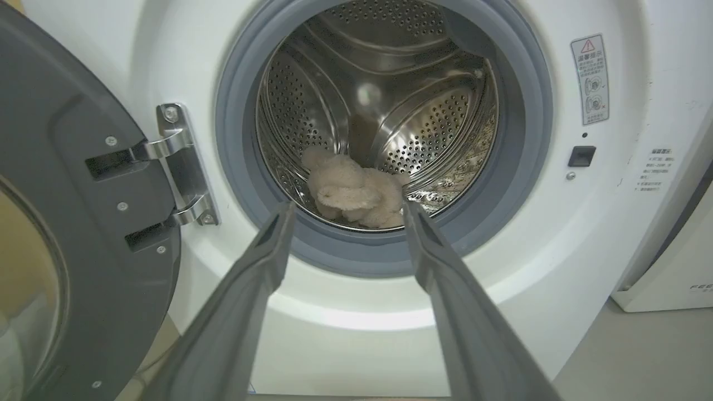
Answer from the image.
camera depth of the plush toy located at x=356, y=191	47.3cm
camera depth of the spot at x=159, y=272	27.1cm
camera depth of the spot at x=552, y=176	28.3cm
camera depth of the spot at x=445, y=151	63.8cm
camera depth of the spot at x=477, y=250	33.7cm
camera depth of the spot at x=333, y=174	50.8cm
